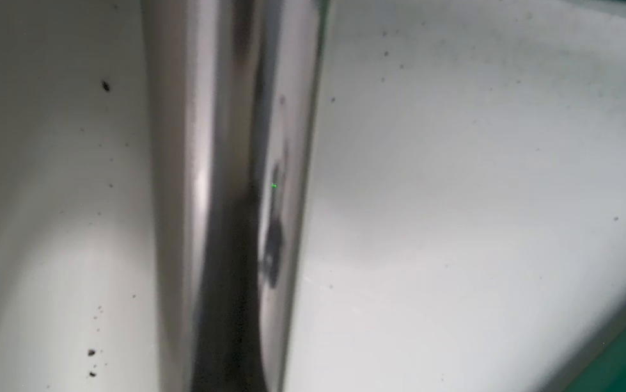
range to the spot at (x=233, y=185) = 8 centimetres
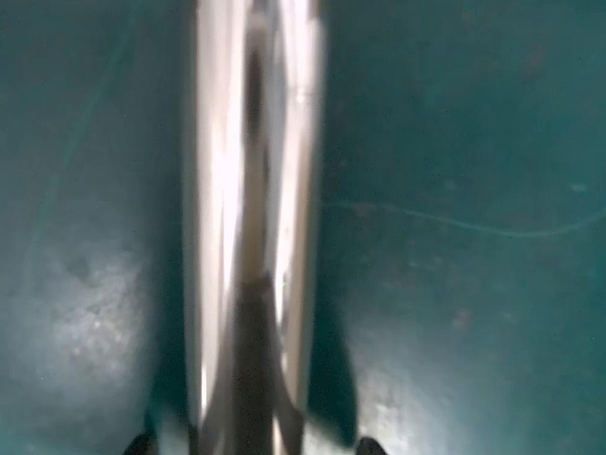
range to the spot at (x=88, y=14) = 7 centimetres
